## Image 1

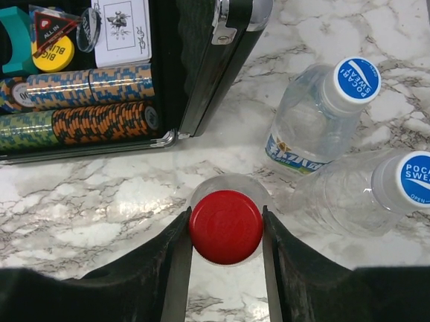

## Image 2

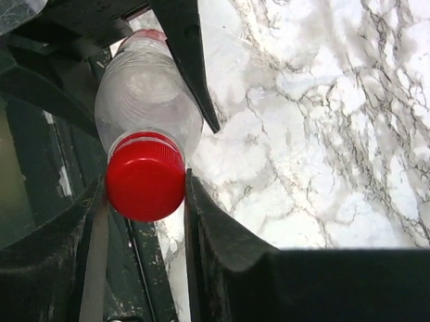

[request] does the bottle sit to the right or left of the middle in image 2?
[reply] left
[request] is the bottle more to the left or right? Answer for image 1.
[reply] right
